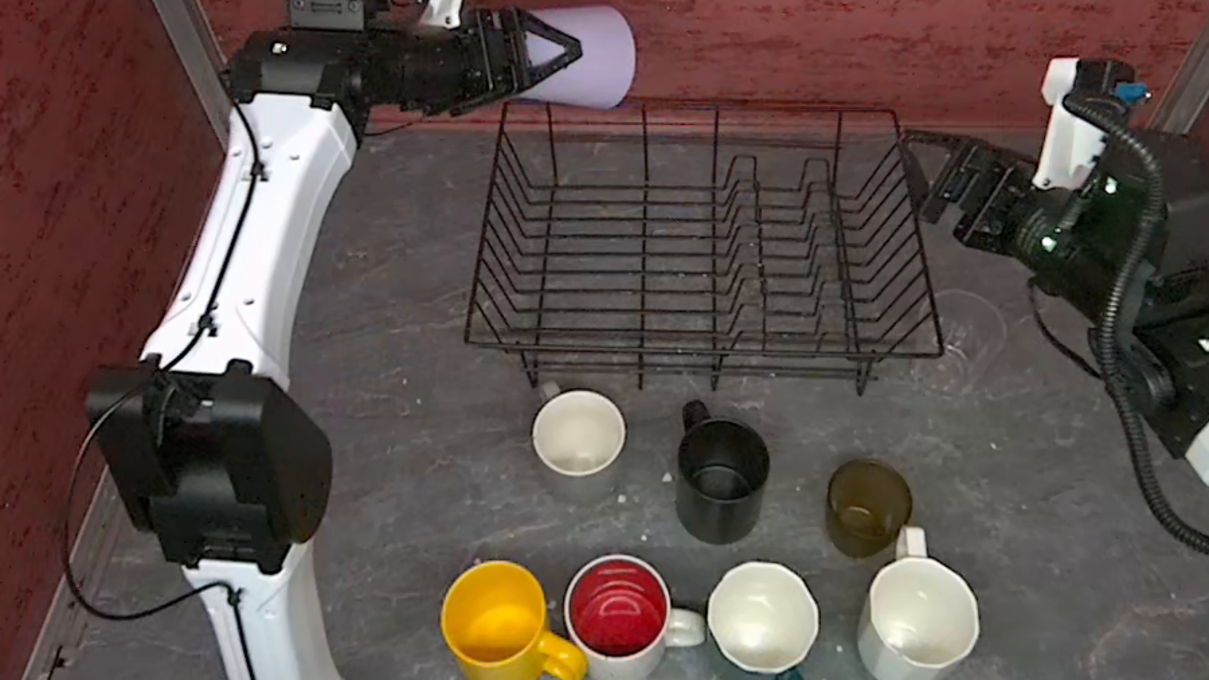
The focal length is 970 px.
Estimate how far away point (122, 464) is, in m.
0.509
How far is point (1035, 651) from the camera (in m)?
0.846
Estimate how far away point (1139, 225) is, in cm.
52.4
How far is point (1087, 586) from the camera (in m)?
0.881
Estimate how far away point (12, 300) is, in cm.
84.4
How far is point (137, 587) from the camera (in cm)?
87.0
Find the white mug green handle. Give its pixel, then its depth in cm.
(765, 613), 81.8 cm
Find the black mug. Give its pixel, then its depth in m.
(722, 465), 0.913 m
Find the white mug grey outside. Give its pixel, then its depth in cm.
(574, 430), 90.9 cm
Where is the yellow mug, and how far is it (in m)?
(495, 614), 0.840 m
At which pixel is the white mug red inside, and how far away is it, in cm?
(621, 612), 85.6 cm
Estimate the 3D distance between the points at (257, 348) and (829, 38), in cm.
82.6
